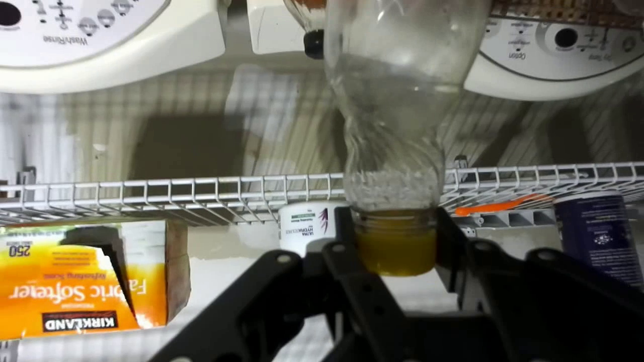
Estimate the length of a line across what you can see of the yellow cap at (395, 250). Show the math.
Physical size ≈ 2.7 cm
Edge pixels: (394, 210), (396, 276)
Size in the image = √((396 − 394)² + (276 − 210)²) = 66 px
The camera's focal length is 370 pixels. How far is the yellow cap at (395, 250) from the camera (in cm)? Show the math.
Distance from the camera = focal length × physical size ÷ size in the image = 370 × 2.7 ÷ 66 = 15.1 cm
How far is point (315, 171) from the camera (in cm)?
72.8
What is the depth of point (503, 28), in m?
0.51
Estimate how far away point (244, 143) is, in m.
0.72
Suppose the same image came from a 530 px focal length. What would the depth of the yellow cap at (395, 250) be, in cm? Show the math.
Distance from the camera = focal length × physical size ÷ size in the image = 530 × 2.7 ÷ 66 = 21.7 cm
